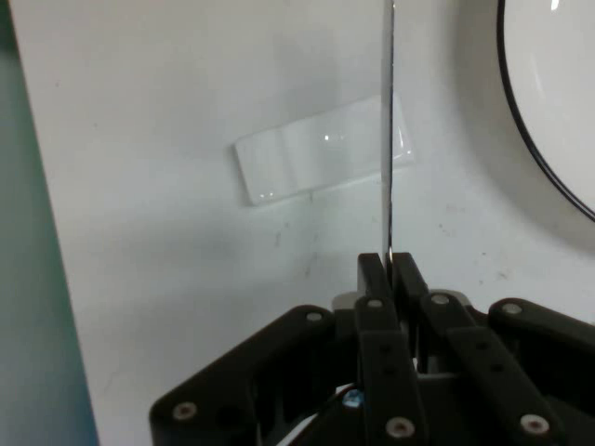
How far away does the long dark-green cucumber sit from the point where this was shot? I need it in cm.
can't see any long dark-green cucumber

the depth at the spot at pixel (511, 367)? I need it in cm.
10.9

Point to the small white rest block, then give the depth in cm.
(315, 161), 24.7 cm

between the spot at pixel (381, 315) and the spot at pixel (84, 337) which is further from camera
spot at pixel (84, 337)

